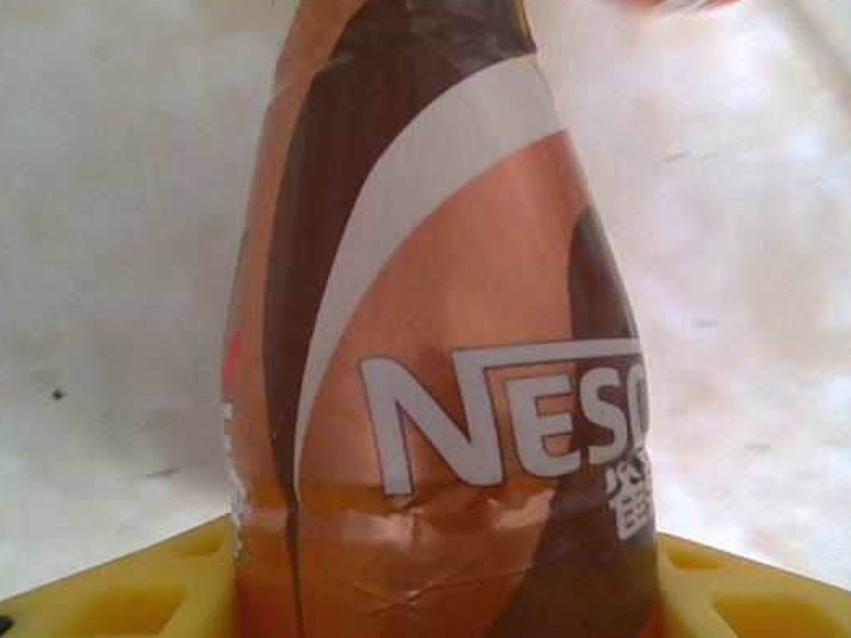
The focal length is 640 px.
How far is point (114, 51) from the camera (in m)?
0.143
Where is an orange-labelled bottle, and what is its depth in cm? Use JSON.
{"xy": [437, 414], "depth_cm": 6.4}
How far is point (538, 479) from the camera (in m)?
0.065
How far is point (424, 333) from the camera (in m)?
0.064
